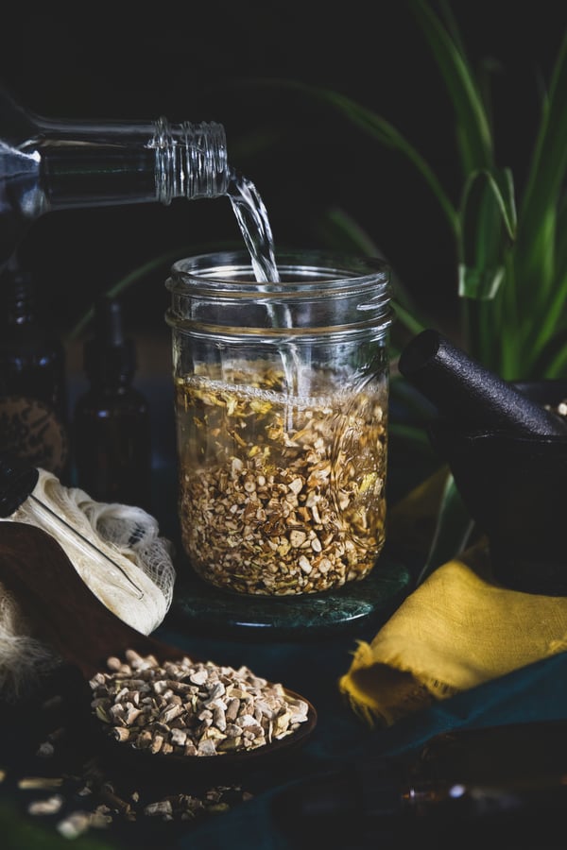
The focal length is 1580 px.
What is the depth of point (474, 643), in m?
0.604
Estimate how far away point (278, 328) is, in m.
0.632
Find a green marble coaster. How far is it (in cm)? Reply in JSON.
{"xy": [292, 609], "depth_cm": 64.2}
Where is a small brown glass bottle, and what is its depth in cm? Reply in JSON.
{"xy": [111, 416], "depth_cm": 74.6}
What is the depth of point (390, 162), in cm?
101.5
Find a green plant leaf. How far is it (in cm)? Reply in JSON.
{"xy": [373, 131], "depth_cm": 81.4}
